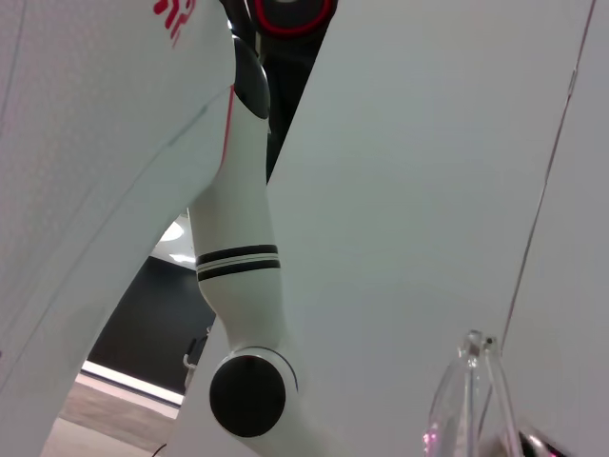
deeper of pixel (307, 325) and pixel (147, 39) ... Pixel (307, 325)
deeper of pixel (336, 332) and pixel (375, 34) ... Pixel (375, 34)
deeper of pixel (571, 308) and pixel (51, 188) ... Pixel (571, 308)
pixel (63, 132) distance to camera ... 196 mm
pixel (147, 39) → pixel (63, 132) length ... 54 mm
real distance pixel (571, 308) to pixel (51, 188) ... 594 mm
